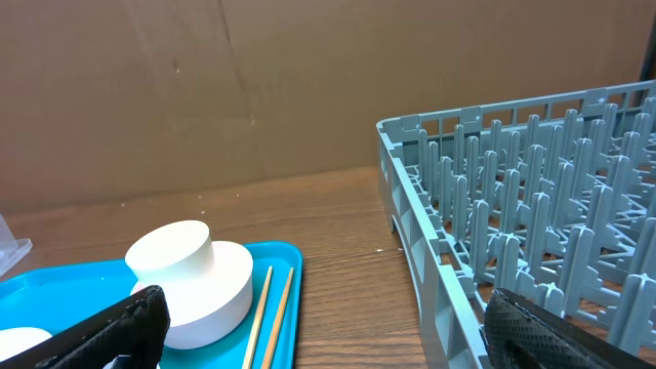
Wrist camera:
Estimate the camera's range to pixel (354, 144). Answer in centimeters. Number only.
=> 61.3
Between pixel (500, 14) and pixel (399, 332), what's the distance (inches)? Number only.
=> 19.7
